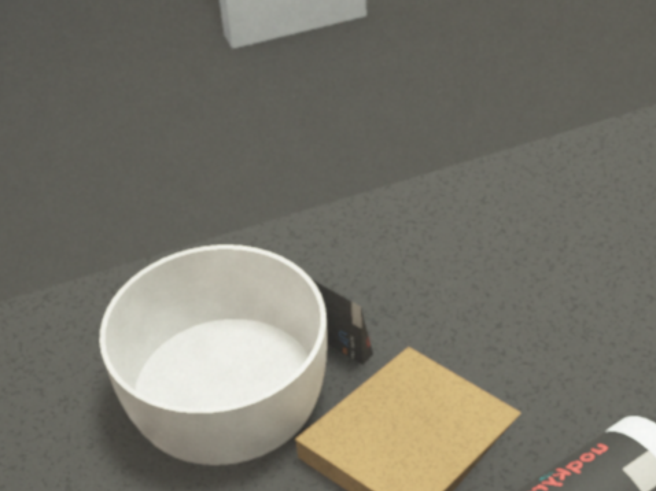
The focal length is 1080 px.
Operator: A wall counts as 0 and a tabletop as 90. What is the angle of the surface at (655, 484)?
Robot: 63 deg.
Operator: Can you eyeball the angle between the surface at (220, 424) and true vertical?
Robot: 1 deg.
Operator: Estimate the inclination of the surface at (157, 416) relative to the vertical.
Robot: 1 deg.
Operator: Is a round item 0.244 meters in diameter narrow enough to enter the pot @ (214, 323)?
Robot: No.
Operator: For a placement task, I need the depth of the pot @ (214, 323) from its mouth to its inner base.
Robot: 0.057 meters.
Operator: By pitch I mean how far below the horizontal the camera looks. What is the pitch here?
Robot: 44 deg.
